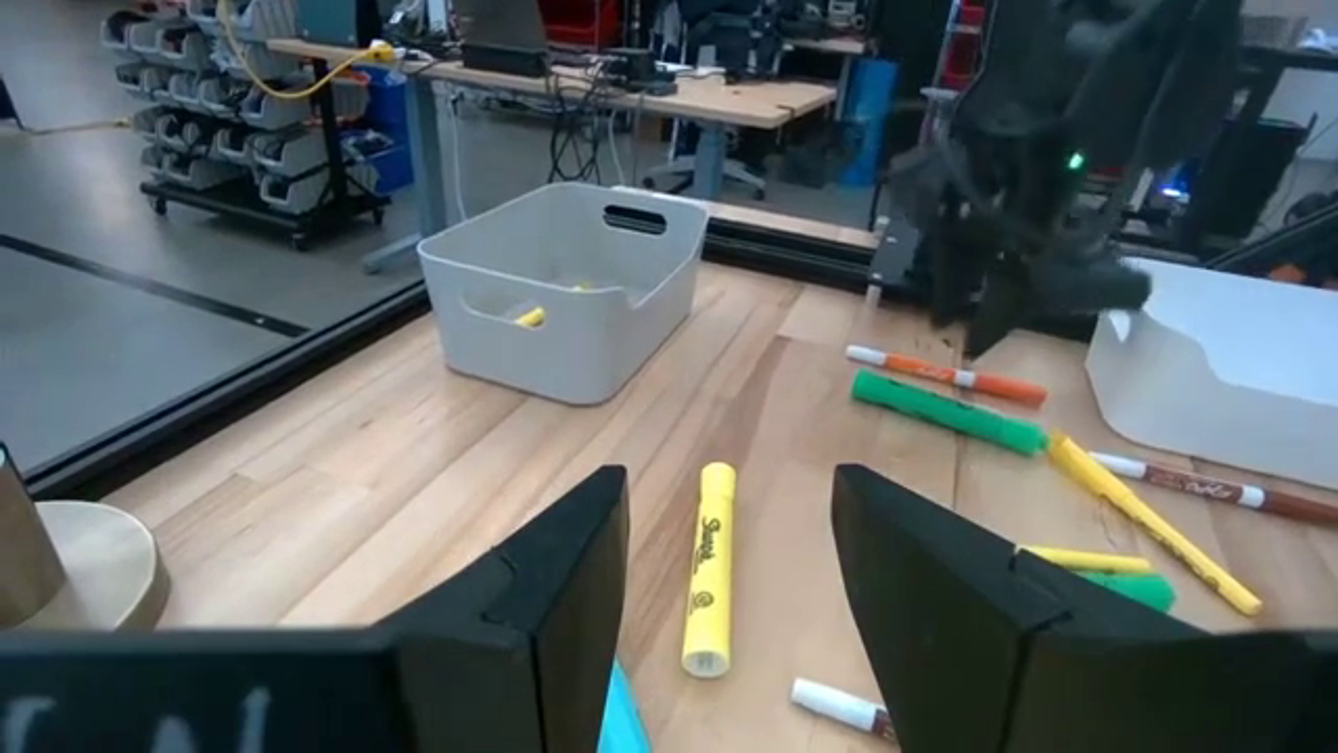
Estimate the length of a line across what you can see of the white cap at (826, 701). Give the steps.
Physical size ≈ 3.1 cm
Edge pixels: (794, 689), (874, 719)
Size in the image = sqrt((874 - 794)^2 + (719 - 689)^2) = 85 px
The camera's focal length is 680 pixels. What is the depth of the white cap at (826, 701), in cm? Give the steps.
Depth = focal length * physical size / size in the image = 680 * 3.1 / 85 = 24.8 cm
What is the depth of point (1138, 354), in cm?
41.4
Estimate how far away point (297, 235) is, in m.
2.750
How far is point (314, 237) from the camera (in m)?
2.824
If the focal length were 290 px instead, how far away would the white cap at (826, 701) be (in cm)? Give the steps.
Depth = focal length * physical size / size in the image = 290 * 3.1 / 85 = 10.6 cm
